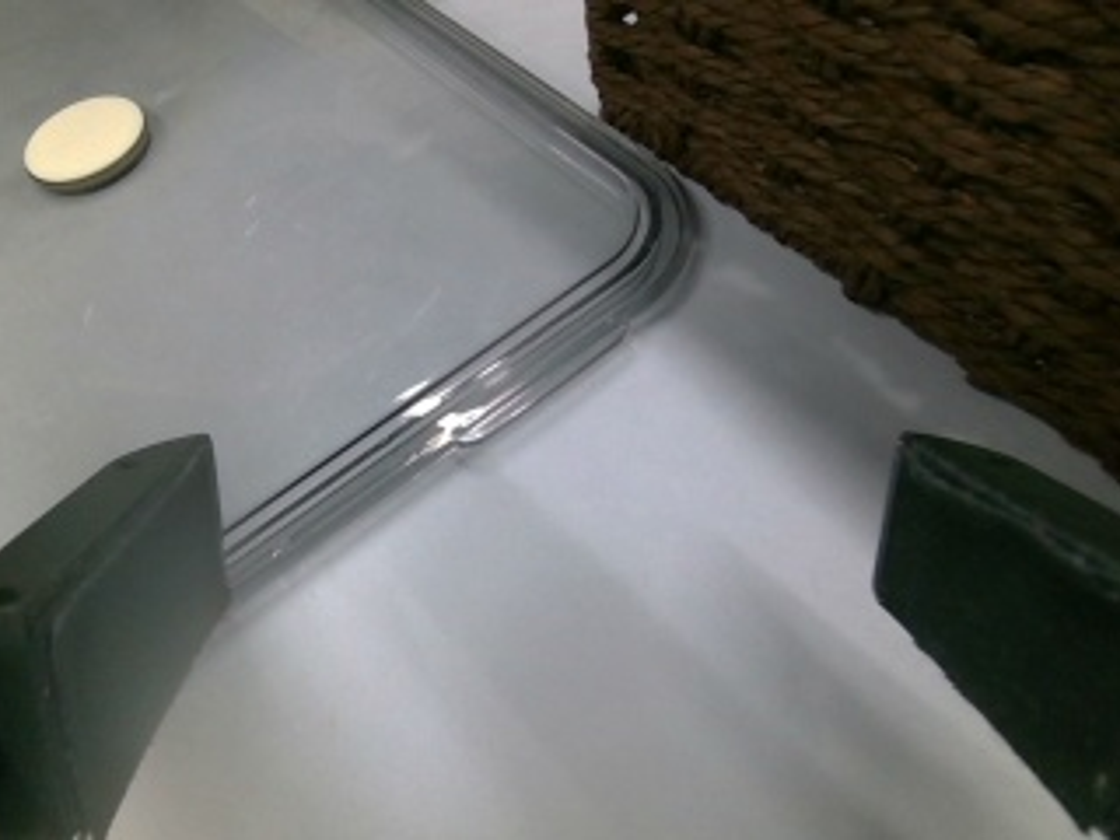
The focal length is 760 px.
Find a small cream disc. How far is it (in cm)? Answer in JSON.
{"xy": [89, 145], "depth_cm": 21.1}
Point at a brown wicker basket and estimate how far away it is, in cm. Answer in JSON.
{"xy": [971, 145], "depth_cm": 11.4}
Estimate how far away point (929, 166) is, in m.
0.12
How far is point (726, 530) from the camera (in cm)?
13.1
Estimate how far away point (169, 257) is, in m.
0.19
